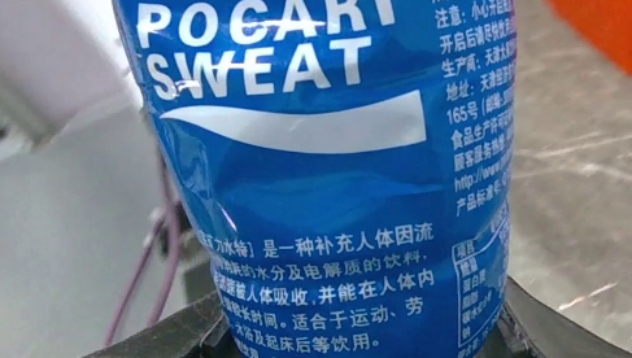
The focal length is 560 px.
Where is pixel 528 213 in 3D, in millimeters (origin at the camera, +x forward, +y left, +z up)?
(479, -190, -30)

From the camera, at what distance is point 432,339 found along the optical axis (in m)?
0.084

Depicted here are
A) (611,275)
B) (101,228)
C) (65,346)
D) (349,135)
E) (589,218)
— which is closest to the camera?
(349,135)

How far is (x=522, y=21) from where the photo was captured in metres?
0.649

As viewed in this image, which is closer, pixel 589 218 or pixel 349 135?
pixel 349 135

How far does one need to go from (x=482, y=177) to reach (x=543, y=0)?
2.202 ft

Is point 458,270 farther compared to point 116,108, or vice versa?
point 116,108

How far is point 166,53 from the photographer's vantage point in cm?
7.6

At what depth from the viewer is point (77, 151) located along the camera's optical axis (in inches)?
29.97

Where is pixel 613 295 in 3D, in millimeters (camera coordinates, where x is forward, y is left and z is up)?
(406, -231, -90)

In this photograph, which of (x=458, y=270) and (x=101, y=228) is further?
(x=101, y=228)

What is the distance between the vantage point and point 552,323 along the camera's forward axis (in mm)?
88

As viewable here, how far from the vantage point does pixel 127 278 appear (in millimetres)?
589

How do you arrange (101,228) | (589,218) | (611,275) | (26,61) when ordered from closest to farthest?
(611,275) → (589,218) → (101,228) → (26,61)

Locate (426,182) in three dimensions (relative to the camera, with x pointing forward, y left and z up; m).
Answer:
(0.075, -0.015, 0.000)

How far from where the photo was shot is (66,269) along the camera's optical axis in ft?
2.058

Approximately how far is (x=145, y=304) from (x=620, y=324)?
422mm

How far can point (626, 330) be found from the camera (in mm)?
387

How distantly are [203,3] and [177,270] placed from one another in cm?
52.5

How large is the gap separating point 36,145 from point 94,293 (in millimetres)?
291

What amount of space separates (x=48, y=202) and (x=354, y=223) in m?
0.709

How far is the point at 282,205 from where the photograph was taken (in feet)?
0.249

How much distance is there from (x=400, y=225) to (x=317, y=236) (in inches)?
0.44
